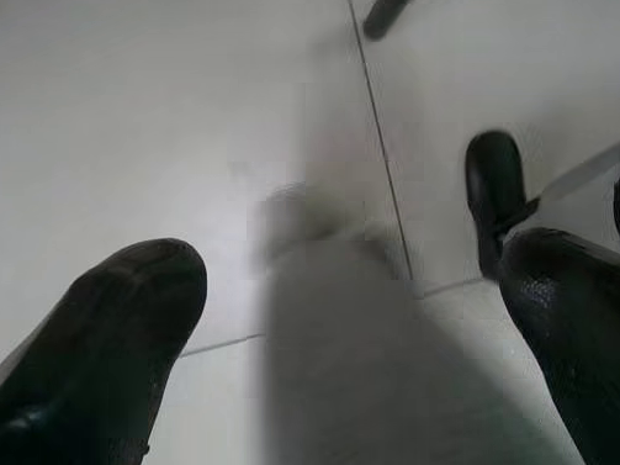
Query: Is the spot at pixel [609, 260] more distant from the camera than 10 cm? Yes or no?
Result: No.
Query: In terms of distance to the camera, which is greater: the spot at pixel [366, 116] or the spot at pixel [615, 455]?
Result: spot at pixel [366, 116]
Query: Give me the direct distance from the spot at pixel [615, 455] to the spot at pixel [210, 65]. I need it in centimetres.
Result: 57.4
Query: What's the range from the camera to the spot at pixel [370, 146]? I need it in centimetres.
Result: 59.9
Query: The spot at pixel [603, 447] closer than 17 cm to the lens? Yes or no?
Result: Yes.
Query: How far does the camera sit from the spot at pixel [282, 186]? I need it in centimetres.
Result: 60.3
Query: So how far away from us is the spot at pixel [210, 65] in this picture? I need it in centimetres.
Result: 57.5
